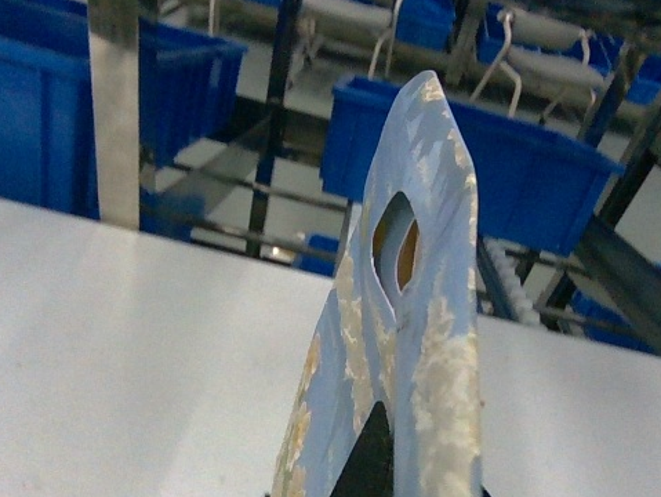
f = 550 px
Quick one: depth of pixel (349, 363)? 128 millimetres.
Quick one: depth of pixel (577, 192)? 896 millimetres.
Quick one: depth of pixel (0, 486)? 305 millimetres.
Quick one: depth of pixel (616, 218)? 1154 millimetres.
